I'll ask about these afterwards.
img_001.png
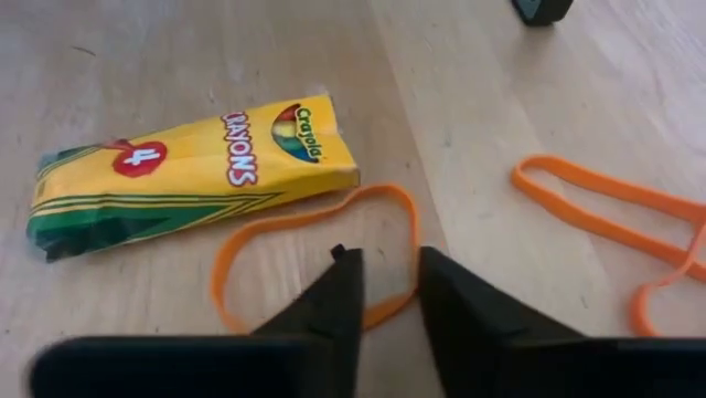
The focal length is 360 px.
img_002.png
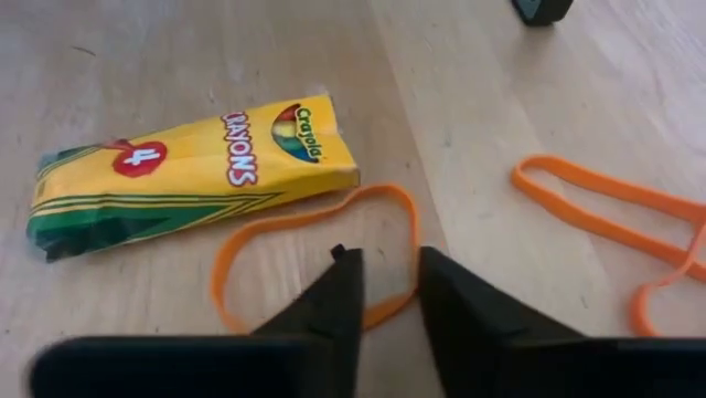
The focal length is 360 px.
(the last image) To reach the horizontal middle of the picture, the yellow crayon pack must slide right.
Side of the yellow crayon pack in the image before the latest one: left.
